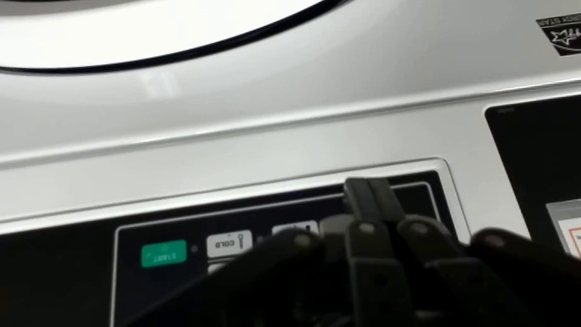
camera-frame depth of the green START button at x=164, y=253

Its depth is about 0.236 m.

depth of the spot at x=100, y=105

Its depth is about 0.298 m.

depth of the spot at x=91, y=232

Its depth is about 0.245 m.

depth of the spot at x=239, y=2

Its depth is about 0.302 m.

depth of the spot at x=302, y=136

Its depth is about 0.268 m.

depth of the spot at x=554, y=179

Its depth is about 0.242 m.

